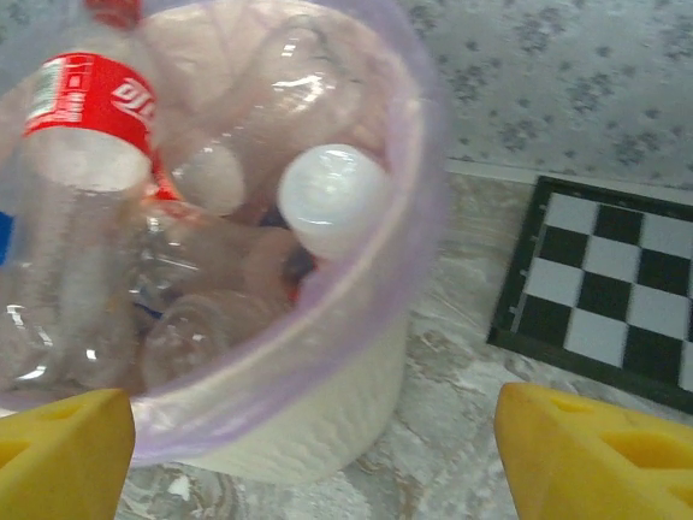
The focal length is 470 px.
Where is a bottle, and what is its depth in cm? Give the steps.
Position in the image: (333, 188)
Endpoints: (295, 232), (369, 158)
Span in pixels = √((369 - 295)² + (232 - 158)²) = 105 px
Real span ≈ 5.1 cm
Distance = focal length × real span / span in pixels = 470 × 5.1 / 105 = 22.8 cm
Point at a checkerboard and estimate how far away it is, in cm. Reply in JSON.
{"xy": [594, 300], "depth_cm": 39.8}
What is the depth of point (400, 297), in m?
0.179
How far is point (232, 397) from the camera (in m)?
0.155
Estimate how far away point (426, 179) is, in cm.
18.3
